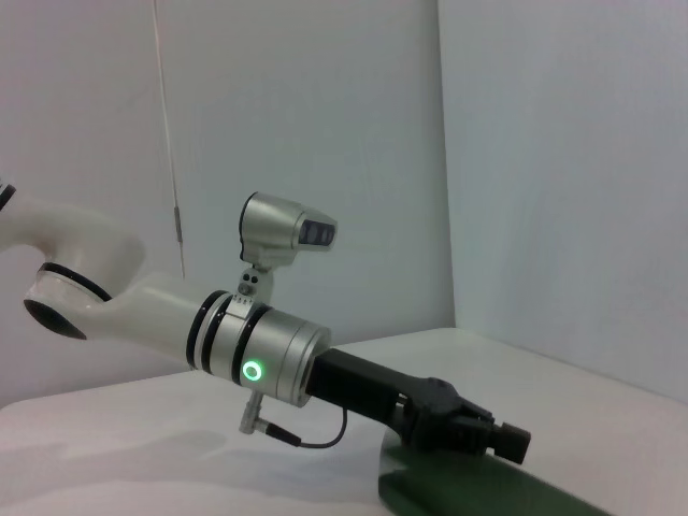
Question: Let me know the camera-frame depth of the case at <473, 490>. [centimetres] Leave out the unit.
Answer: 39.8

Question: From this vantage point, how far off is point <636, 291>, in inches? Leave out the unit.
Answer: 24.8

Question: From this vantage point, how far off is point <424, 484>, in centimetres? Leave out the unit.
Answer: 41.4

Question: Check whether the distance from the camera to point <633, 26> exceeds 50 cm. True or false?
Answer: true

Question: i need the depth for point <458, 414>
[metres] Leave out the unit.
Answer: 0.432

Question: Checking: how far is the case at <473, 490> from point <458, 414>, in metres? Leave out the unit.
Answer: 0.051

